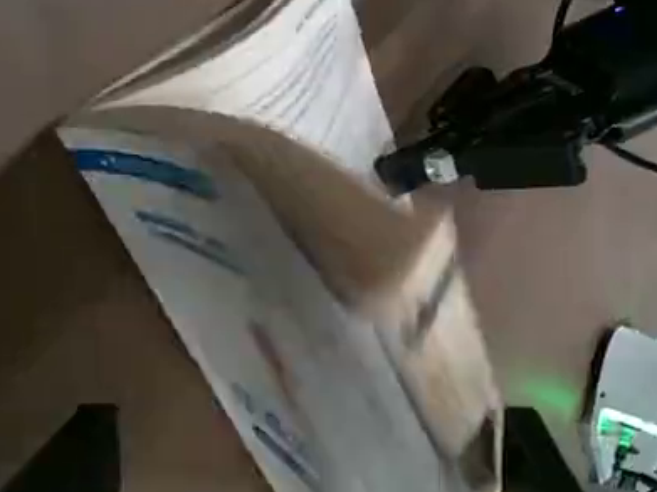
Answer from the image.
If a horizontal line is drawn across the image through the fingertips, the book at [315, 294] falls above it.
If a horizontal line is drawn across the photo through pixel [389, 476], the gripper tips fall above it.
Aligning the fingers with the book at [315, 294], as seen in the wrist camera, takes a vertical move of 2.7 centimeters up.
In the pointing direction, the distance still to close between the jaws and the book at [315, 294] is 1.0 centimeters.
